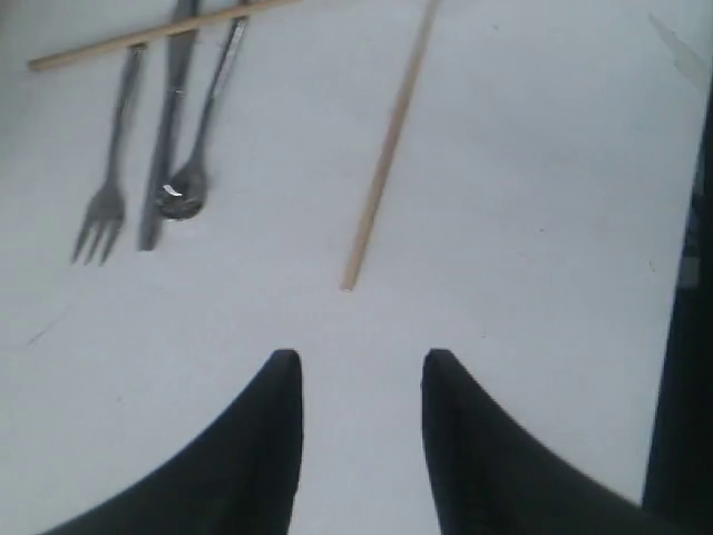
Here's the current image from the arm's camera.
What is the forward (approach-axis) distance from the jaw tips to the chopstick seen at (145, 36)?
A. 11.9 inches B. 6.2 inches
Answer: A.
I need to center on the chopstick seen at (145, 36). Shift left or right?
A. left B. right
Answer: A.
